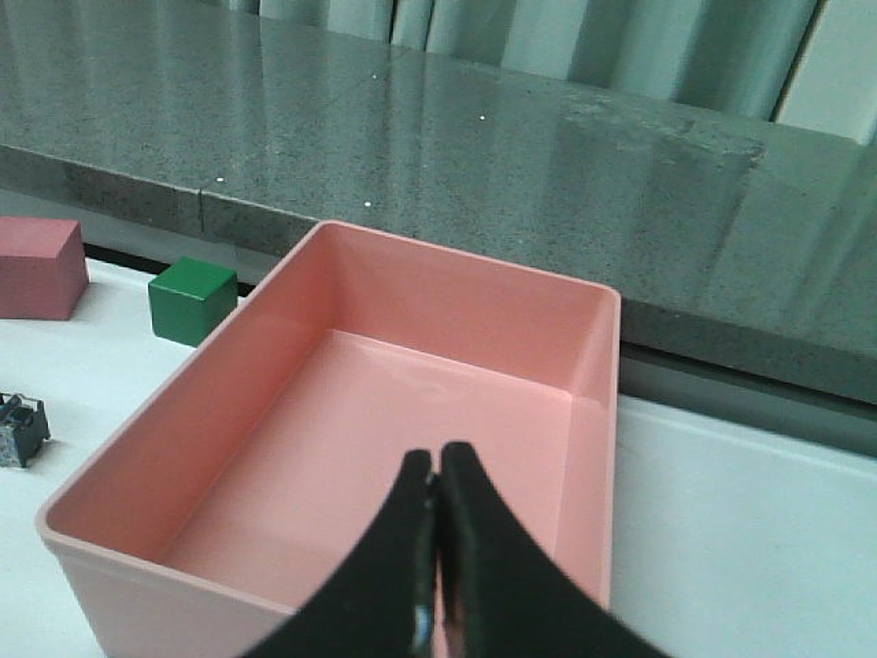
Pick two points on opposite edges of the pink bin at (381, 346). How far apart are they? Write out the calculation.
Physical span ≈ 28.8 cm
Edges: (83, 464), (616, 393)
Span in pixels = √((616 - 83)² + (464 - 393)²) = 538 px
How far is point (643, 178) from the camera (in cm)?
74.6
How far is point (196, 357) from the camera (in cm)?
37.6
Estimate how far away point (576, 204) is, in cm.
65.8
